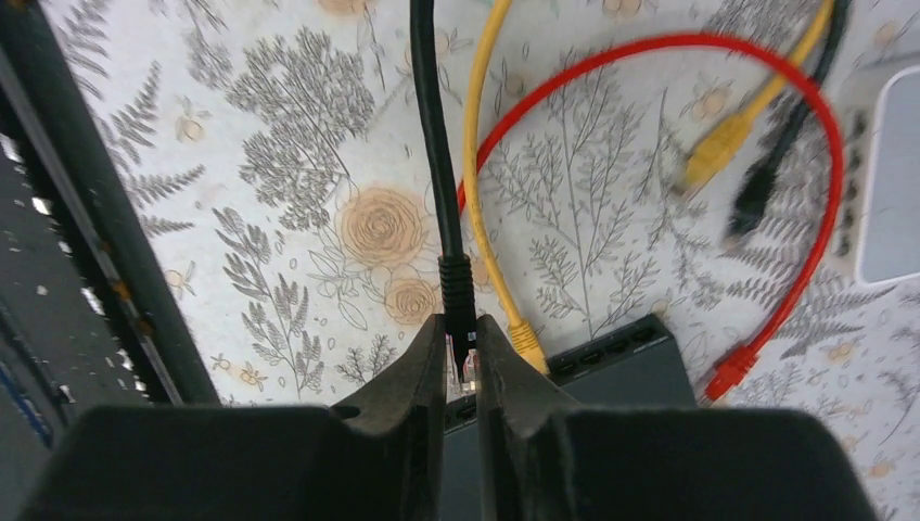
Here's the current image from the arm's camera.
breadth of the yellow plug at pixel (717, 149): 1.6 cm
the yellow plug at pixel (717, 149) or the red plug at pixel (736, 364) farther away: the red plug
